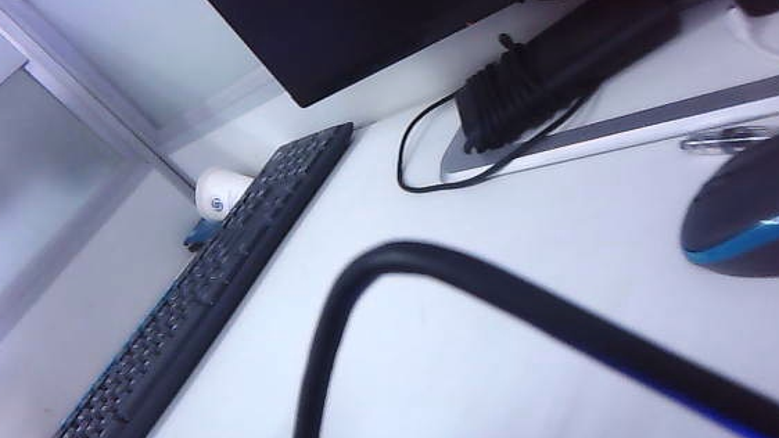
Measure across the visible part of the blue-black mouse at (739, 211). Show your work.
Real span ≈ 4.8 cm
Endpoints: (739, 154), (739, 275)
Apparent span = 275 - 154 = 121 px
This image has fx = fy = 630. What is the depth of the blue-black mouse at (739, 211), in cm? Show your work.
Distance = focal length · real span / apparent span = 630 · 4.8 / 121 = 25.0 cm
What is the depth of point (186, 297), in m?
0.598
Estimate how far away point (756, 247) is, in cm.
23.3
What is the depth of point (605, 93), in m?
0.404
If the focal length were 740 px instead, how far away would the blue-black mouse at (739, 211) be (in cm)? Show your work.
Distance = focal length · real span / apparent span = 740 · 4.8 / 121 = 29.4 cm
